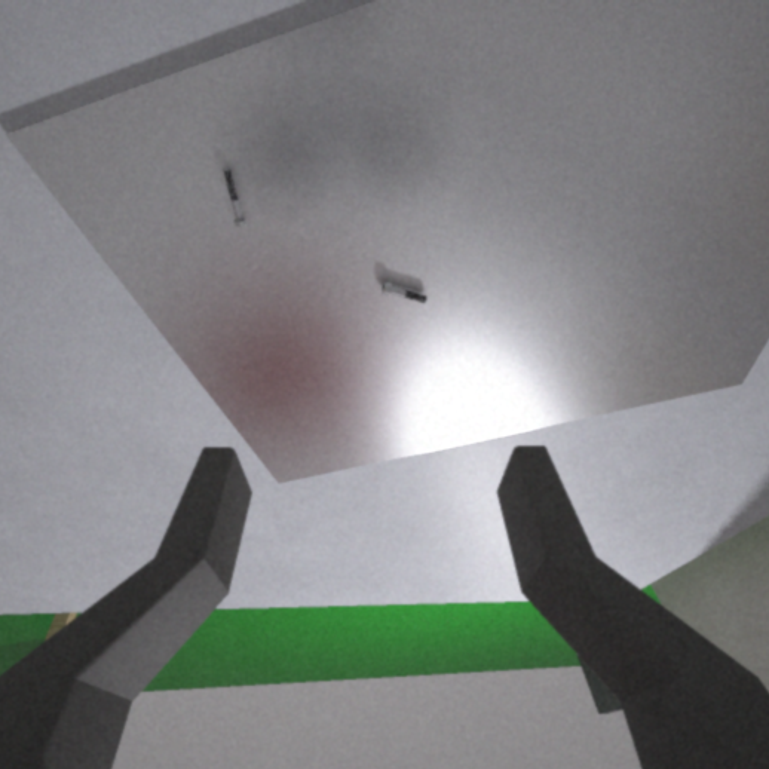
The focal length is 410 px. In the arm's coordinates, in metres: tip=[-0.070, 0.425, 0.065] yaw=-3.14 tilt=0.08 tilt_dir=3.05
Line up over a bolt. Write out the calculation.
Bolt: pixel (403, 293)
Where the gripper would land: (352, 259)
Gap right in the image ≈ 0.023 m
Gap up in the image ≈ -0.015 m
Image right, in the arm's axes = (cos(yaw), sin(yaw)) = (cos(-3.14), sin(-3.14)) = (-1.000, -0.002)
Image up, in the arm's axes = (-sin(yaw), cos(yaw)) = (0.002, -1.000)
Move = gap right × image right + gap up × image up = 0.023 × (-1.000, -0.002) + (-0.015) × (0.002, -1.000) = (-0.023, 0.015) m
Goal = tip + move = (-0.070, 0.425) + (-0.023, 0.015) = (-0.093, 0.440) m
Length of the move = √((-0.023)² + 0.015²) = 0.027 m
Lined up before the move (within 0.02 m)? 0.027 ≥ 0.02, so no
